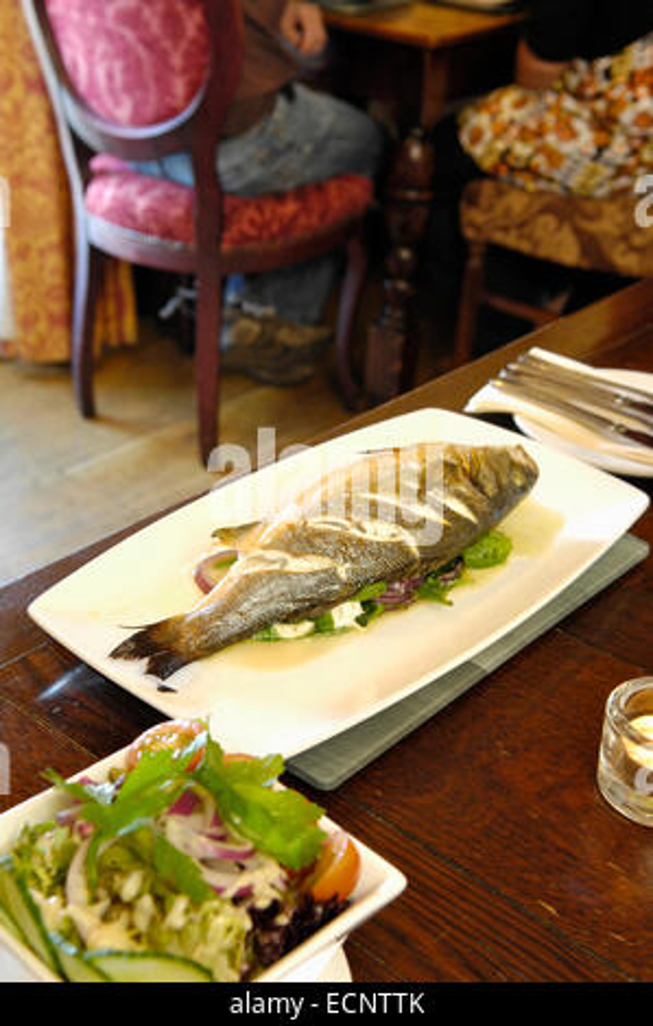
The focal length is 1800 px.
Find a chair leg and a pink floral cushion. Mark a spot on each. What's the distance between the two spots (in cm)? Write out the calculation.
Chair leg: pixel (84, 319), depth ≈ 332.0 cm
Pink floral cushion: pixel (239, 210), depth ≈ 296.1 cm
Gap in the image plane ≈ 33.5 cm
Depth gap = 332.0 - 296.1 = 35.9 cm
Straight-line distance = √(gap in the image plane² + depth gap²) = √(33.5² + 35.9²) = 49.1 cm
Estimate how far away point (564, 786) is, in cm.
142.5
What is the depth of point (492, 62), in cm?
322.4
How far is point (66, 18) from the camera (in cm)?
289.3
